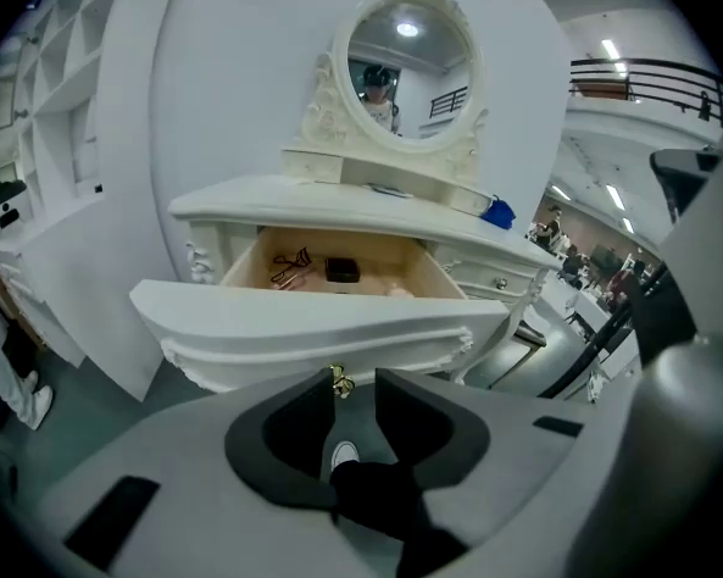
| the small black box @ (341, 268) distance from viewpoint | 35 cm |
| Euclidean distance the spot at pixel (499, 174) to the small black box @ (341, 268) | 83 cm |
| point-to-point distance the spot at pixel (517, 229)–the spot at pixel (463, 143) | 60 cm |
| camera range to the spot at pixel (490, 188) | 65 cm |
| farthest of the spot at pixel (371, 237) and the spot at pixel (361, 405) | The spot at pixel (361, 405) |
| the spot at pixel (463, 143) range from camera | 52 cm |
